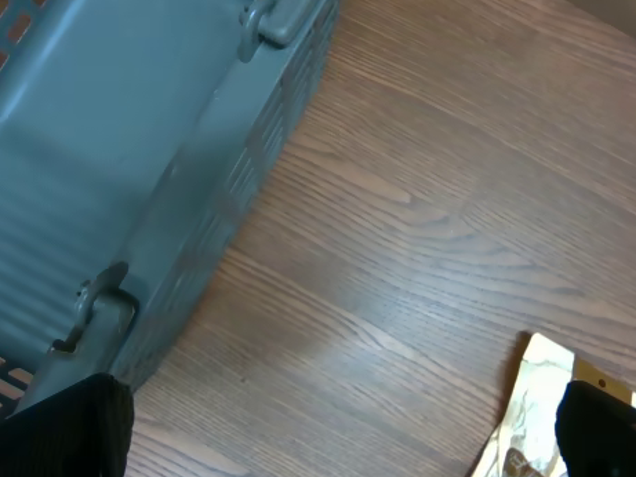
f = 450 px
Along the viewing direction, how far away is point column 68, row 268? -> 0.388 m or so.
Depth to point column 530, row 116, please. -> About 0.426 m.
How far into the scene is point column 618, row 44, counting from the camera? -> I'd say 0.434 m.
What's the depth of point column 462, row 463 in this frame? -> Looks like 0.392 m.
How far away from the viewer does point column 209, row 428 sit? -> It's 0.394 m away.
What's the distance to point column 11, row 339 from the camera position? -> It's roughly 0.376 m from the lens.
